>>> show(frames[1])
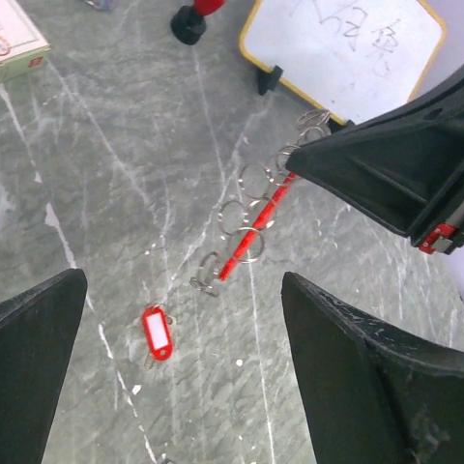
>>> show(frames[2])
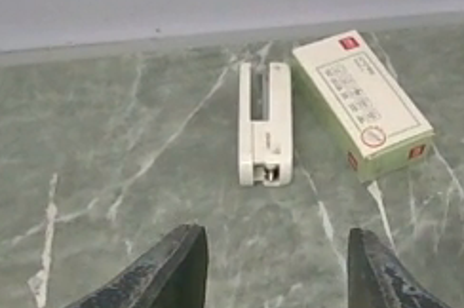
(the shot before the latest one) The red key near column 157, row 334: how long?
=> 1.9 in
